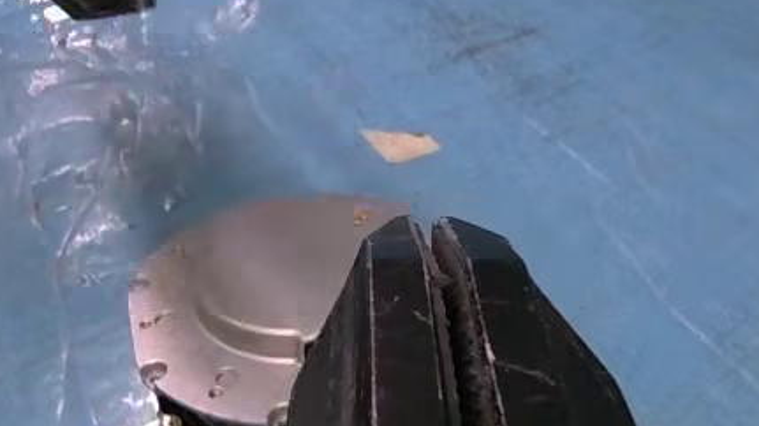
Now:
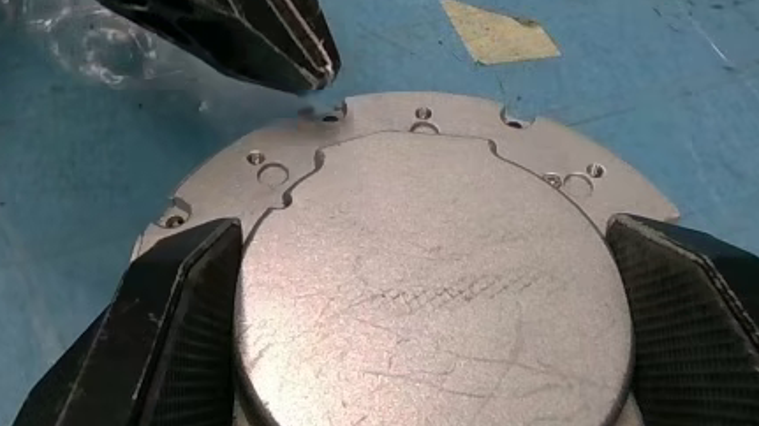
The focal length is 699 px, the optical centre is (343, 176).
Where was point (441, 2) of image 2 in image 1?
[361, 133]
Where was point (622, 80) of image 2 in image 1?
[482, 155]
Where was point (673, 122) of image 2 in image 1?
[516, 173]
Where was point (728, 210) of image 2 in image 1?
[555, 215]
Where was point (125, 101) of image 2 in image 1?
[177, 224]
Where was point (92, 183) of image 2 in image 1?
hidden
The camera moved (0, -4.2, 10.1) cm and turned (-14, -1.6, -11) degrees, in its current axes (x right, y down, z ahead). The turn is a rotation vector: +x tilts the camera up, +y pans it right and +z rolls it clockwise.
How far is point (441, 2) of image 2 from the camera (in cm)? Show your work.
Match in image 1: (361, 133)
Lens distortion: small
Corrected for the turn = (361, 133) rotated by (14, 1.6, 11) degrees = (407, -37)
Disparity in y = -37 - 2 = -39 px
Pixels from centre = -37 - 176 = -213 px
Depth = (focal length × move down - pixels from centre × move ahead) / disparity = (699 × (-4.2) - (-213) × 10.1) / (-39) = (-2935.8 - (-2151.3)) / (-39) = -784.5 / (-39) = 20.1 cm
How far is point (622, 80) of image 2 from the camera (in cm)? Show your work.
Match in image 1: (482, 155)
Lens distortion: small
Corrected for the turn = (482, 155) rotated by (14, 1.6, 11) degrees = (526, 10)
Disparity in x = 526 - 622 = -96 px
Pixels from centre = 526 - 343 = 183 px
Depth = (focal length × move right - pixels from centre × move ahead) / disparity = (699 × 0 - 183 × 10.1) / (-96) = (0 - 1848.3) / (-96) = -1848.3 / (-96) = 19.3 cm
